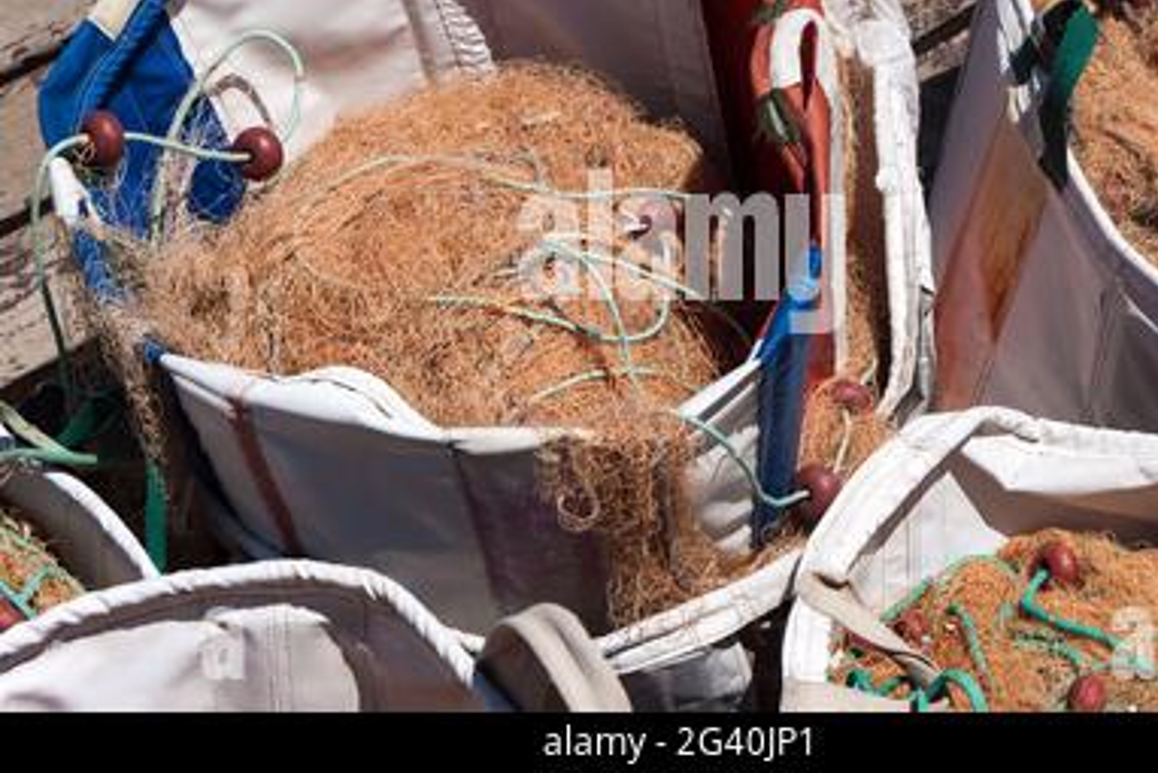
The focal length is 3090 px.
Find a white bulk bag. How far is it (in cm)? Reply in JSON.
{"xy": [477, 4], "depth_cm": 249.1}
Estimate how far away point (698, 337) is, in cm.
227.6
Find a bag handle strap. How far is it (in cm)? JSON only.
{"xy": [550, 665], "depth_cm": 185.5}
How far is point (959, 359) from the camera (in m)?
2.416
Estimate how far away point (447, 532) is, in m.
2.103
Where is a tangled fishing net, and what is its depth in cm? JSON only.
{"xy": [486, 295], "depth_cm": 226.5}
